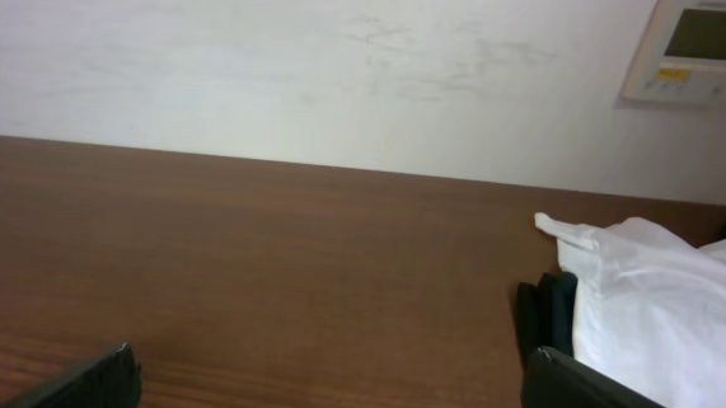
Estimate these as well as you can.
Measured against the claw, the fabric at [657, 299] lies right.
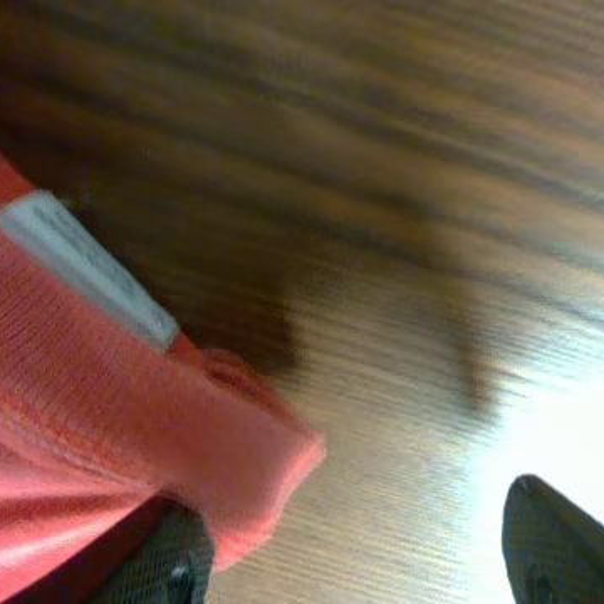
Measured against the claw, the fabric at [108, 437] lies left.
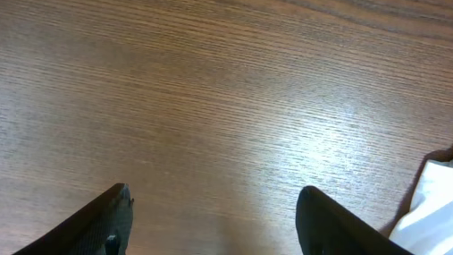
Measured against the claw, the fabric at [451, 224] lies right.
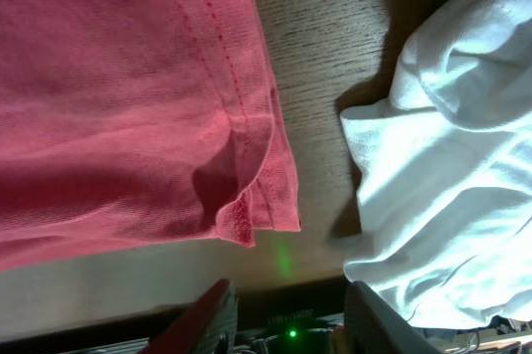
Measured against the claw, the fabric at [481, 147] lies right.
